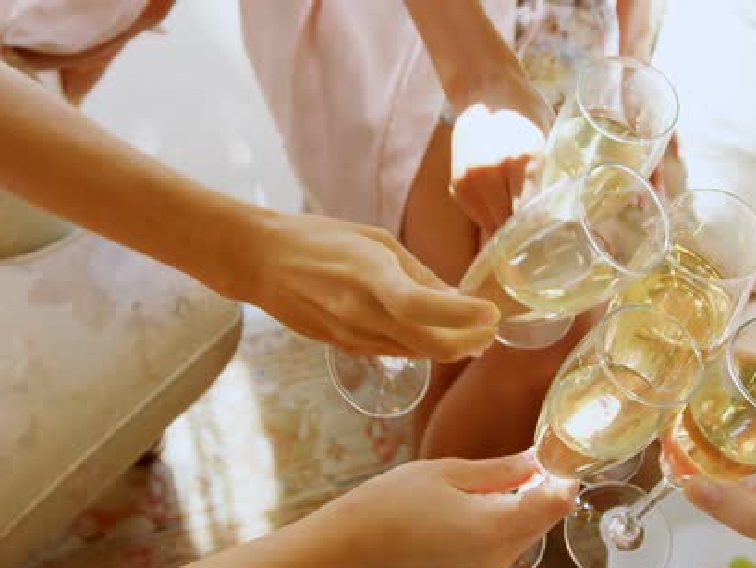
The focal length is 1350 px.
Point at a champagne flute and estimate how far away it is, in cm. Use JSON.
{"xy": [535, 274], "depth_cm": 67.8}
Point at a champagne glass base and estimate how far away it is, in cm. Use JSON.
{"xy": [605, 548], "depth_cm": 86.3}
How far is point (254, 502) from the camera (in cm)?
99.7
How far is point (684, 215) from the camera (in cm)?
71.0
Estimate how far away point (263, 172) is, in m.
1.168
